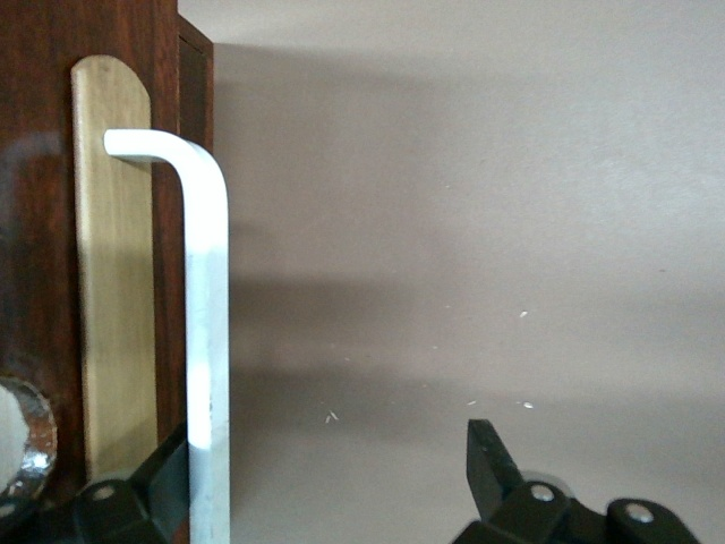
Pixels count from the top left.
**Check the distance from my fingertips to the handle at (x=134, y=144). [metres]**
0.121 metres

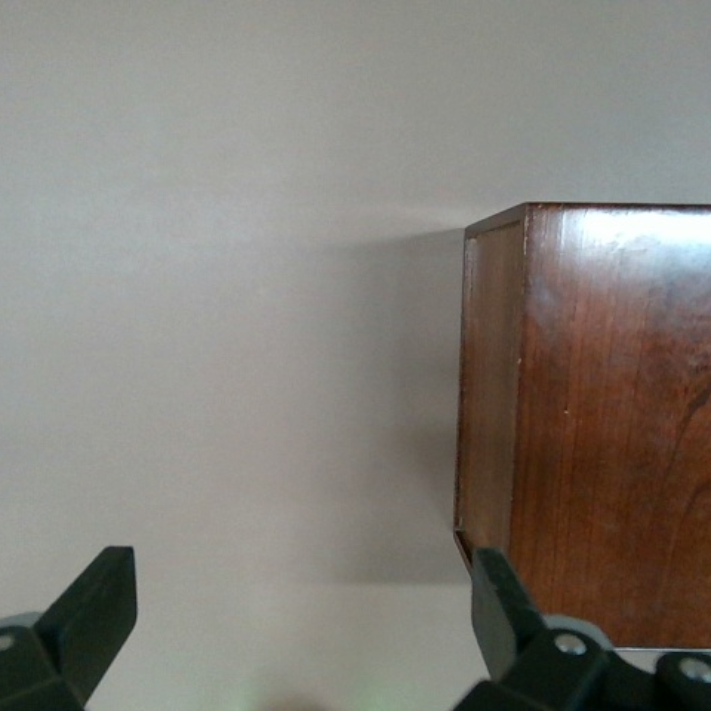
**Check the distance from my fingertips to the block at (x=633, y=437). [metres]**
0.345 metres

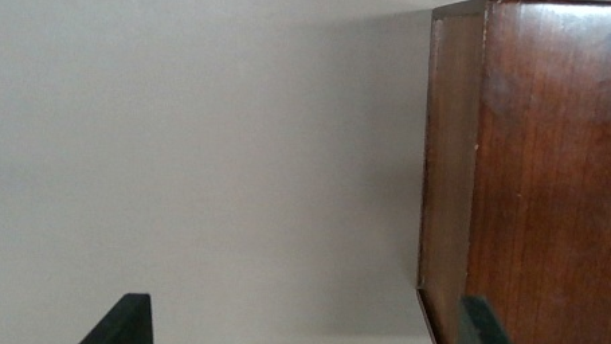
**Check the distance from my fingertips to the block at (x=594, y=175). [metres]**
0.321 metres

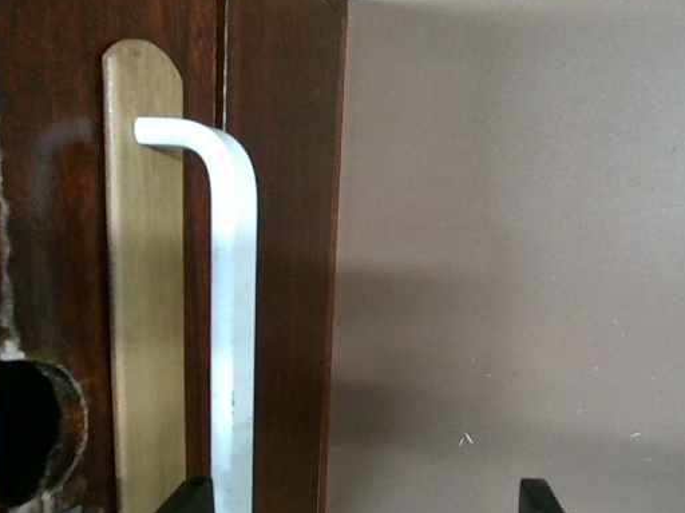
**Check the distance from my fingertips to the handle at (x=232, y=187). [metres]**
0.104 metres

